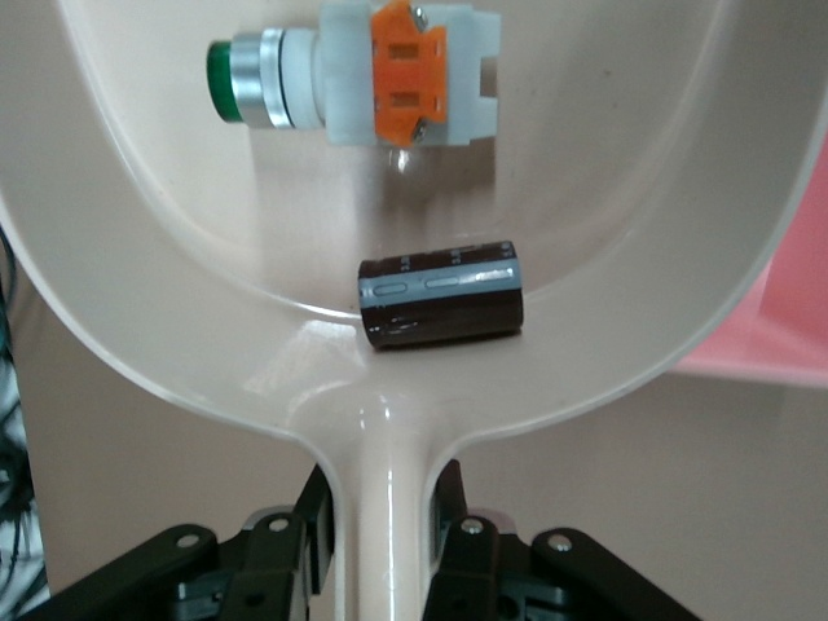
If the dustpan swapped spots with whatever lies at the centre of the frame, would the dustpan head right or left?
Right.
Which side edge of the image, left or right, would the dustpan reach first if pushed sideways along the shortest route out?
Left.
